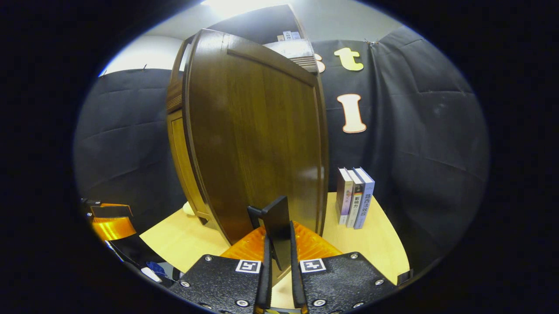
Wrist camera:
(1) Are the camera and the spot at column 372, row 175 separated by more than 37 centimetres? Write 1 for yes and 0 for no.
Solution: 1
(2) Ranking the spot at column 345, row 163 and the spot at column 199, row 228 by distance from the camera, which comes out farther?
Solution: The spot at column 345, row 163
(3) Estimate the camera's range to the spot at column 372, row 174. Round it.
Solution: 88 centimetres
(4) Taking 20 centimetres as the threshold, is the spot at column 300, row 236 beyond it from the camera? Write 1 for yes and 0 for no.
Solution: 0
(5) Find the real distance, not the image one, between the spot at column 300, row 236 and the spot at column 372, row 174. Round it.
Solution: 102 centimetres
(6) The spot at column 199, row 228 to the spot at column 364, row 114, how far? Round it.
Solution: 127 centimetres
